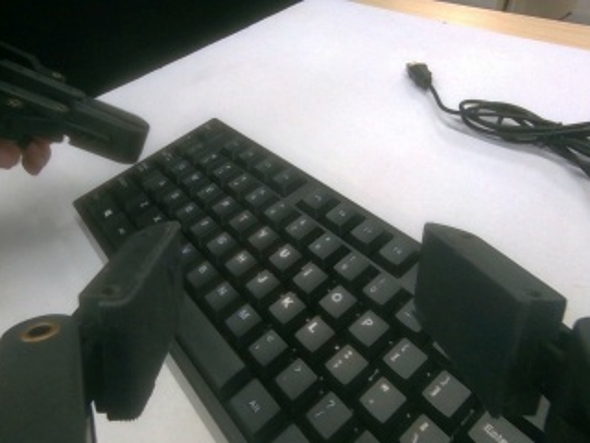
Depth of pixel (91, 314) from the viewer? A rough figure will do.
65 millimeters or so.
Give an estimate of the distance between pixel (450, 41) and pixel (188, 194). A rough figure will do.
They're about 309 millimeters apart.
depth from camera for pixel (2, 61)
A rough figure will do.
219 millimeters.
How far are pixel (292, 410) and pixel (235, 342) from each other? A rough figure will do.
Around 41 millimeters.
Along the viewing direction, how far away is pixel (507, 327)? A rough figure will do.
Close to 73 millimeters.
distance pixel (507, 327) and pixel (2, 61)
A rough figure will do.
My estimate is 277 millimeters.
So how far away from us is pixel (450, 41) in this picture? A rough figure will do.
Close to 404 millimeters.
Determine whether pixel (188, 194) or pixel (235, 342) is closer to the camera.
Pixel (235, 342) is closest.
